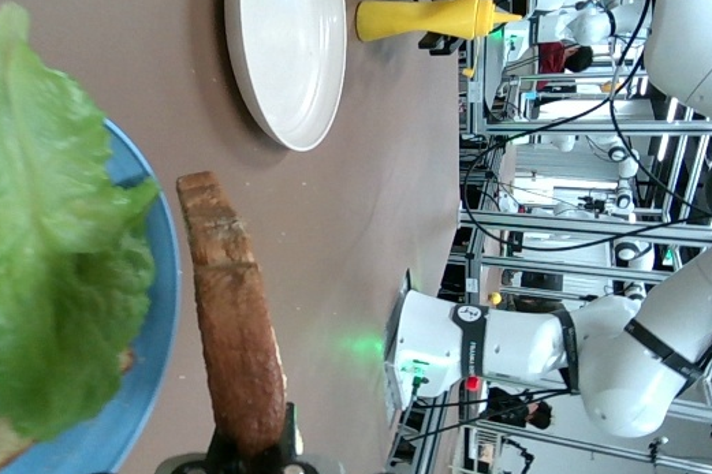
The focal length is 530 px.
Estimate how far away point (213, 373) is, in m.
0.127
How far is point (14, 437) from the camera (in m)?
0.225
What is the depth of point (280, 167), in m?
0.481
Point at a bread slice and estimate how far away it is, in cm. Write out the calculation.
Pixel: (241, 355)
Endpoints: (199, 320), (267, 306)
Size in the image = sqrt((267 - 199)^2 + (320 - 306)^2) = 69 px
Real size ≈ 1.7 cm
Distance from the camera = focal length * real size / size in the image = 530 * 1.7 / 69 = 13.1 cm
